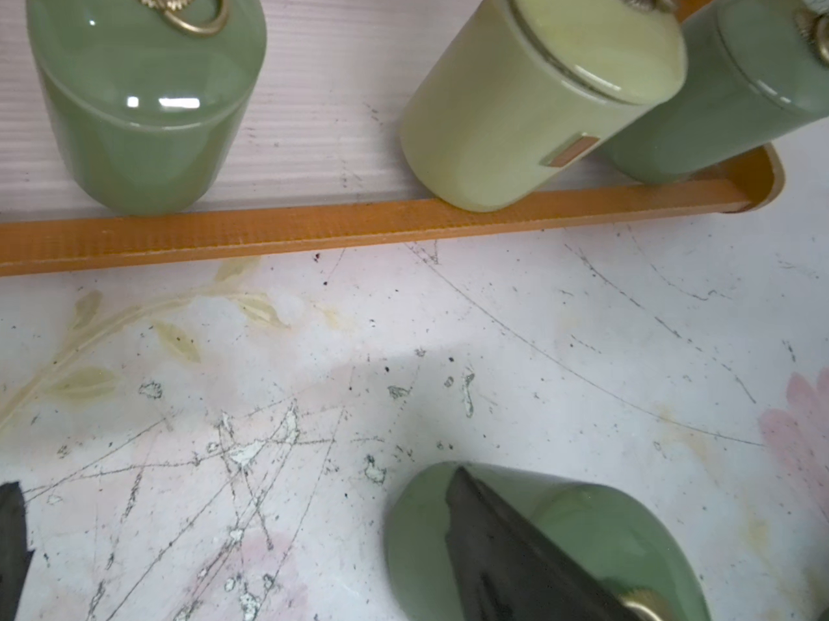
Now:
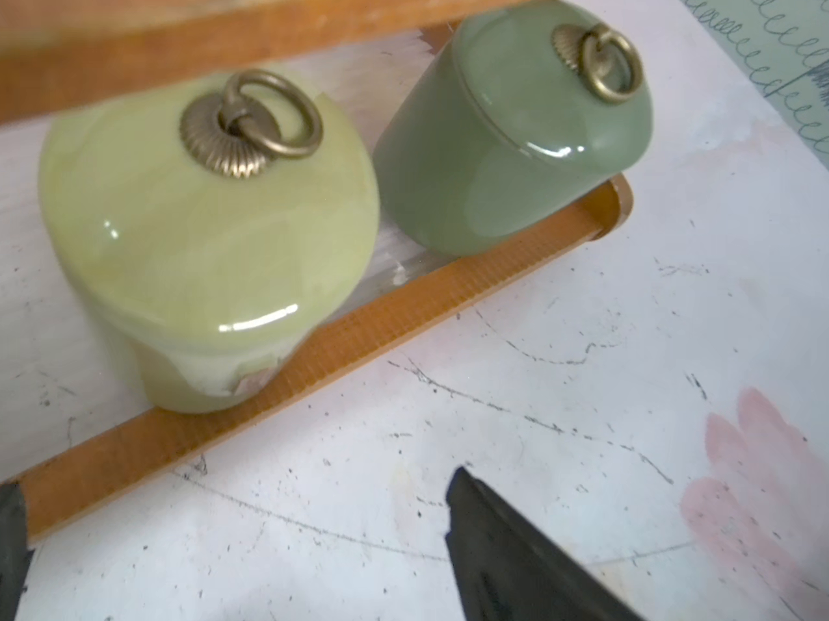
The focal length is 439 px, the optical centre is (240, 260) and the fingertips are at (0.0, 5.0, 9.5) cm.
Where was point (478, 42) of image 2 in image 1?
[731, 7]
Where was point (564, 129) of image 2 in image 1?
[785, 79]
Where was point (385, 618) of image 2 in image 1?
[539, 395]
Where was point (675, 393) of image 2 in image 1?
[771, 348]
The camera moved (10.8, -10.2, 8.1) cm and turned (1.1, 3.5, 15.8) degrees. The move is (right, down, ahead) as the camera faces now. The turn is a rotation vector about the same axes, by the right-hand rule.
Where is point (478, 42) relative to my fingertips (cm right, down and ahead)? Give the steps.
Same point in image 1: (731, 7)
Lens distortion: small
Corrected for the turn = (731, 7) rotated by (-1.1, -3.5, -15.8) degrees = (591, -79)
Parallax in y = -79 - 42 = -121 px
Pixels from centre = -79 - 260 = -339 px
Depth = (focal length * move down - pixels from centre * move ahead) / parallax = (439 * (-10.2) - (-339) * 8.1) / (-121) = (-4477.8 - (-2745.9)) / (-121) = -1731.9 / (-121) = 14.3 cm
Right of the camera: about 7.8 cm
Down from the camera: about -6.7 cm
From the fingertips = (right, down, depth) - fingertips = (7.8, -6.7, 14.3) - (0.0, 5.0, 9.5) = (7.8, -11.7, 4.8) cm
Would closing now pinch that exact spot? no
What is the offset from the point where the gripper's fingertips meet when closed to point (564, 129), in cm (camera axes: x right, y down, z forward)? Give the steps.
Same point in image 1: (785, 79)
Lens distortion: small
Corrected for the turn = (785, 79) rotated by (-1.1, -3.5, -15.8) degrees = (655, -27)
Parallax in y = -27 - 129 = -156 px
Pixels from centre = -27 - 260 = -287 px
Depth = (focal length * move down - pixels from centre * move ahead) / parallax = (439 * (-10.2) - (-287) * 8.1) / (-156) = (-4477.8 - (-2324.7)) / (-156) = -2153.1 / (-156) = 13.8 cm
Right of the camera: about 10.2 cm
Down from the camera: about -3.9 cm
From the fingertips = (right, down, depth) - fingertips = (10.2, -3.9, 13.8) - (0.0, 5.0, 9.5) = (10.2, -8.9, 4.3) cm
Would closing now pinch that exact spot? no
